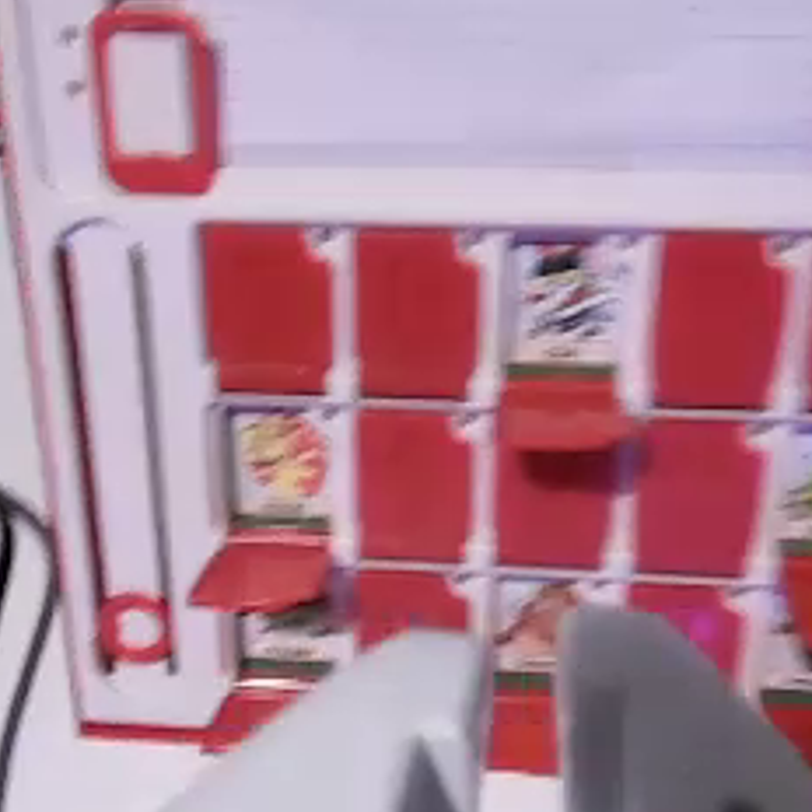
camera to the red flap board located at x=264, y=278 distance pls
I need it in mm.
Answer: Around 255 mm.
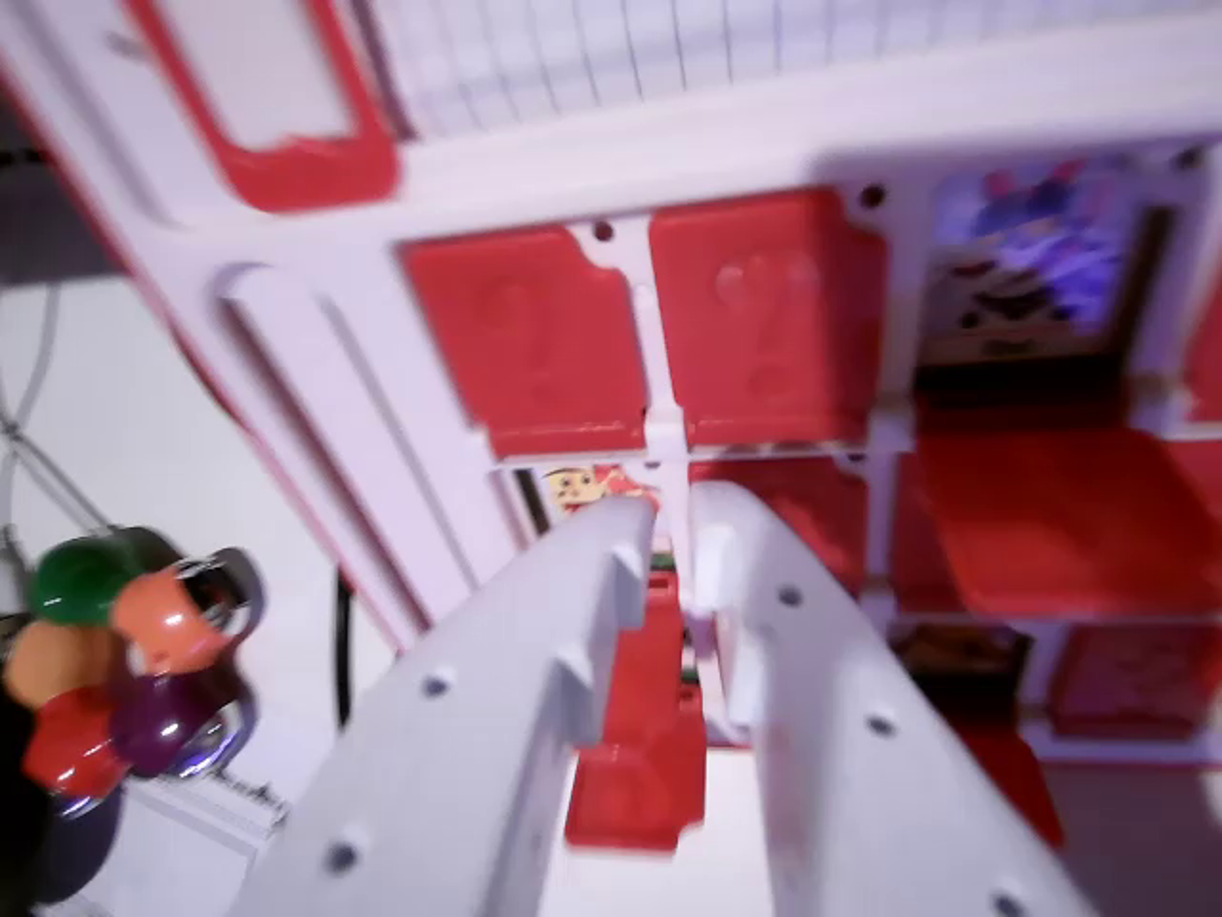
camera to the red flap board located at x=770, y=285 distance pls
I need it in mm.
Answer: Around 83 mm.
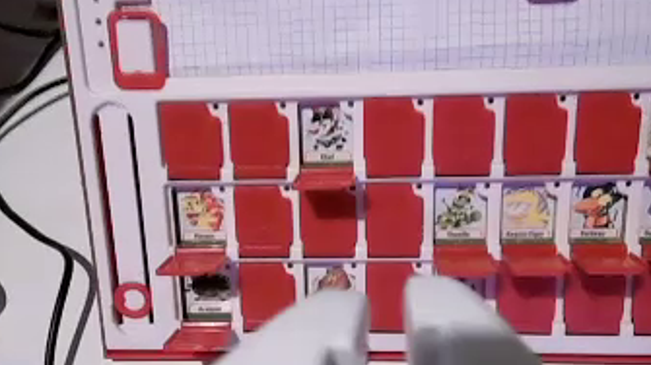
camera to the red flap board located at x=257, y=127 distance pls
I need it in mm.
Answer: Around 310 mm.
